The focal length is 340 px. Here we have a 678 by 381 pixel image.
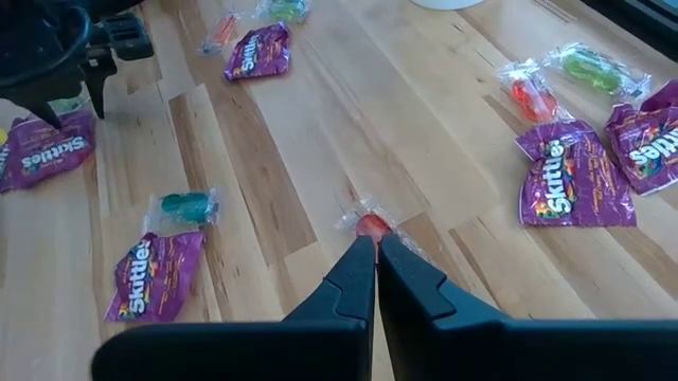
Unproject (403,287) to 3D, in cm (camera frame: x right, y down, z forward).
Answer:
(1.3, 2.0, 7.3)

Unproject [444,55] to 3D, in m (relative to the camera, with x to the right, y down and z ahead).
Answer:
(0.096, -0.130, 0.328)

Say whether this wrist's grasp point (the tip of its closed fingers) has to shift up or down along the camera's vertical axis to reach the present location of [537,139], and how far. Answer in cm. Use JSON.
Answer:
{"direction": "up", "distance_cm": 5.6}

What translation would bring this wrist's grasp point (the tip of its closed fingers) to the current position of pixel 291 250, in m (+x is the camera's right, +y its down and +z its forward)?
(-0.050, 0.027, 0.156)

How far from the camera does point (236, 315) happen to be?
0.250 metres

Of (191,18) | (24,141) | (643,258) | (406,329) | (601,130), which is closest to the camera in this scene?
(406,329)

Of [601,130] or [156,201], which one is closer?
[601,130]

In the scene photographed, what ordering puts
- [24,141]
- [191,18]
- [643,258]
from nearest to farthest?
1. [643,258]
2. [24,141]
3. [191,18]

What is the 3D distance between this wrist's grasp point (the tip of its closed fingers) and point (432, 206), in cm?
16.1

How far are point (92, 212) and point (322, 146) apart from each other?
0.227 m

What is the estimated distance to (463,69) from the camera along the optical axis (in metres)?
0.315

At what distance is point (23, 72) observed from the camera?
0.832ft

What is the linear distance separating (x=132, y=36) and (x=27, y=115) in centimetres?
20.0

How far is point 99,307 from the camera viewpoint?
10.79 inches

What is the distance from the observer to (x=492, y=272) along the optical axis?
230mm

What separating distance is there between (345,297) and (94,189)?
1.193ft

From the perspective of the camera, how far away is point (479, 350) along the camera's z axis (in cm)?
4.1

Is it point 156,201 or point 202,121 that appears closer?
point 156,201

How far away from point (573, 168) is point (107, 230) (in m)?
0.384

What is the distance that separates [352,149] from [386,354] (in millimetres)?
161

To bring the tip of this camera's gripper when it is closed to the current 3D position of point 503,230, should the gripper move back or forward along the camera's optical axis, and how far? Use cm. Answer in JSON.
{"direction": "forward", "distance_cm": 13.2}

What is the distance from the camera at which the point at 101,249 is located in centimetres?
30.0

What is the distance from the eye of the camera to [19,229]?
330 mm

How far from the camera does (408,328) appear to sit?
0.070 m

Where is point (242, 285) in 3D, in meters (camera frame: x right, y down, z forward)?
(-0.076, 0.071, 0.260)

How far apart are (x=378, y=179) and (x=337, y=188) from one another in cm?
3.4
